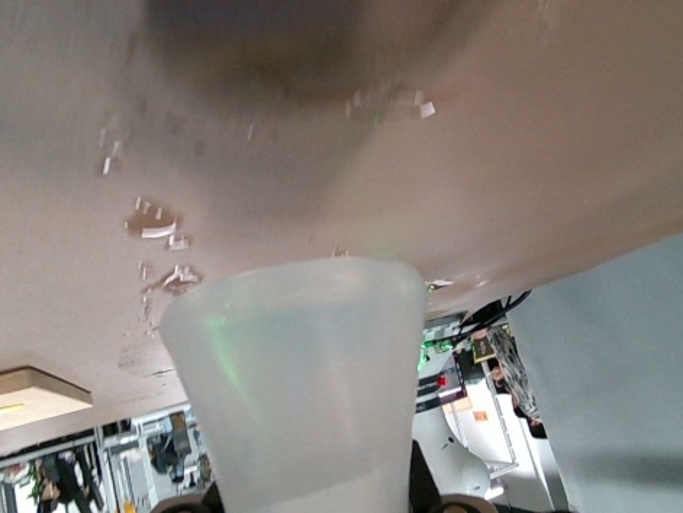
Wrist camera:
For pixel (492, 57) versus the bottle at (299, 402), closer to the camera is the bottle at (299, 402).
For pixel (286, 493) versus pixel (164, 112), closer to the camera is pixel (286, 493).
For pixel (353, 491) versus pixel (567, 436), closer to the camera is pixel (353, 491).
